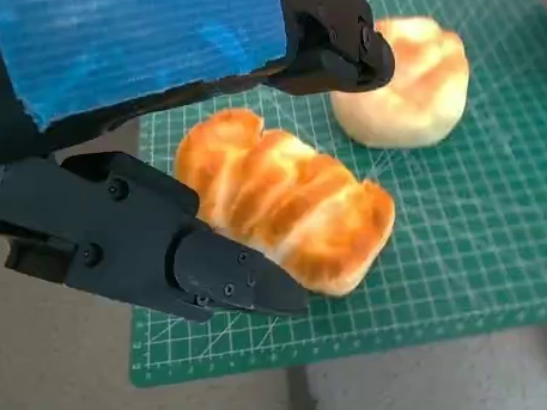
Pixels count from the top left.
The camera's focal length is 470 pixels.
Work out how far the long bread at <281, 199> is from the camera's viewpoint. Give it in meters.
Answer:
0.186 m
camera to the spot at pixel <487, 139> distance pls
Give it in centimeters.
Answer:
25.8 cm
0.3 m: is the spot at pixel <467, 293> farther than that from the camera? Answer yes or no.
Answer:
no
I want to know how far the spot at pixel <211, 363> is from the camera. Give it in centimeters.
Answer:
21.1 cm
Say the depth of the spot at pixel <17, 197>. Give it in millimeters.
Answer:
71 mm
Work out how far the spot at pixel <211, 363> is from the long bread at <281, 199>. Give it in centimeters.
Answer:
8.3 cm
